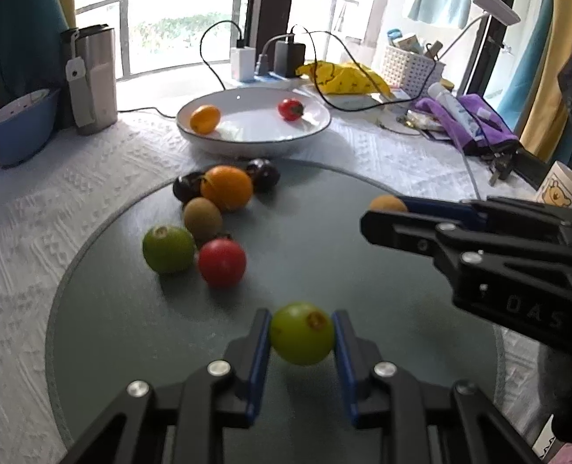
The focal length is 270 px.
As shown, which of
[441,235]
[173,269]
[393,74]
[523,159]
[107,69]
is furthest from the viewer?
[393,74]

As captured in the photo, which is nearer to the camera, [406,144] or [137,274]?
[137,274]

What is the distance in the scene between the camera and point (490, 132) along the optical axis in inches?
13.52

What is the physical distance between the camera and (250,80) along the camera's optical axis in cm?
39.1

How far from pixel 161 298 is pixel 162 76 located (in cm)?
176.6

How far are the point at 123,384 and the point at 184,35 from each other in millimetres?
1989

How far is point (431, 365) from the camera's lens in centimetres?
12.6

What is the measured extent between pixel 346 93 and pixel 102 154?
36.2 centimetres

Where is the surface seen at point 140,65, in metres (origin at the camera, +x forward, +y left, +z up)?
(1.387, 0.997, 1.147)

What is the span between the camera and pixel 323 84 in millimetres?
373

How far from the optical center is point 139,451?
4.1cm

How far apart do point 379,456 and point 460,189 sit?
28.5 centimetres

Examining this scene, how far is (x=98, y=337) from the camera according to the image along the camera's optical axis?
0.394ft

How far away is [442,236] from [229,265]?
104mm

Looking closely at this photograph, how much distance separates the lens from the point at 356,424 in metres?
0.061

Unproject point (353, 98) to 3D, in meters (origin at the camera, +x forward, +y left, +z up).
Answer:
(0.380, -0.103, 0.213)

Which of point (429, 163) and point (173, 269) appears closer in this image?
point (173, 269)

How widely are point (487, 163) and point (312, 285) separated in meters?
0.380

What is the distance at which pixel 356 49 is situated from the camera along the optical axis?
174.8 cm

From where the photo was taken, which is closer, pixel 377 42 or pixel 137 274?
pixel 137 274

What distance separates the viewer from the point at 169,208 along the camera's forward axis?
199mm

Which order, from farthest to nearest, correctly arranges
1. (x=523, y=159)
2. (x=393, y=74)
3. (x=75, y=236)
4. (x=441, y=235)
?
(x=393, y=74) → (x=523, y=159) → (x=75, y=236) → (x=441, y=235)

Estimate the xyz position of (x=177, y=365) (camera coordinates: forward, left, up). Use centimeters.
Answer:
(11.8, 5.6, -6.7)
